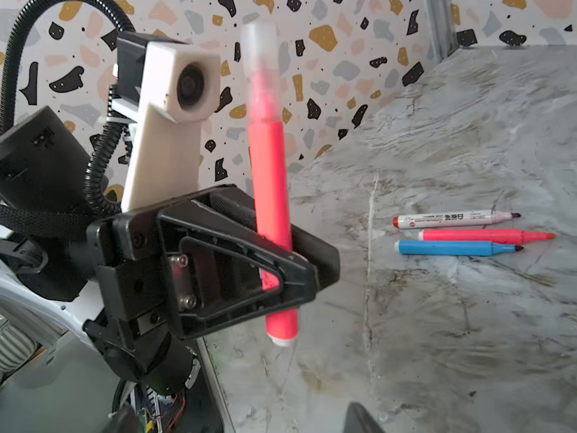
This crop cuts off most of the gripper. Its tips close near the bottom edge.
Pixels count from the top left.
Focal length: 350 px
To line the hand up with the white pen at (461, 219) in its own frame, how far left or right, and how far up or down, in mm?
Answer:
263 mm right / 88 mm down
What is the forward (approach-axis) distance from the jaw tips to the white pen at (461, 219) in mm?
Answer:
299 mm
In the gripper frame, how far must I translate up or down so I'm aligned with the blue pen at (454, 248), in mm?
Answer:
107 mm down
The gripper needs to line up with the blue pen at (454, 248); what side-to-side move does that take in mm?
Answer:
242 mm right
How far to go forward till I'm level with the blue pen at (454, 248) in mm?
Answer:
267 mm
